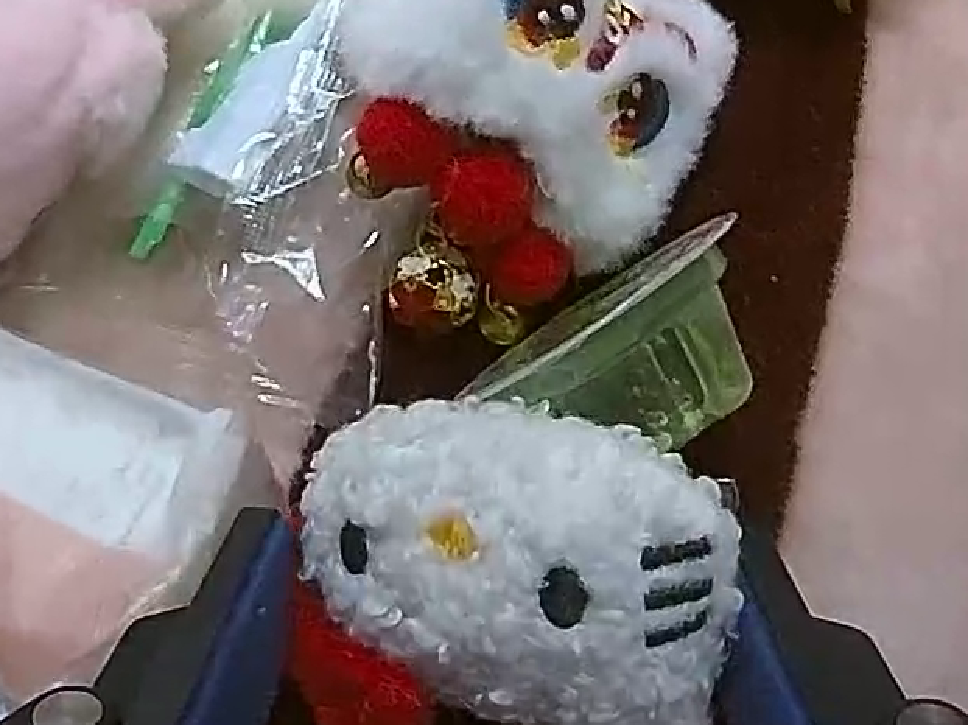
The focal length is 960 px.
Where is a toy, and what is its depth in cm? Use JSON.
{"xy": [501, 563], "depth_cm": 10.1}
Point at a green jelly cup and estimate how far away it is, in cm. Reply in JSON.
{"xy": [648, 352], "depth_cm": 12.6}
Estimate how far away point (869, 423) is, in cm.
13.2
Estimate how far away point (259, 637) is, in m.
0.098
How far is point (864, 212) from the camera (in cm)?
15.1
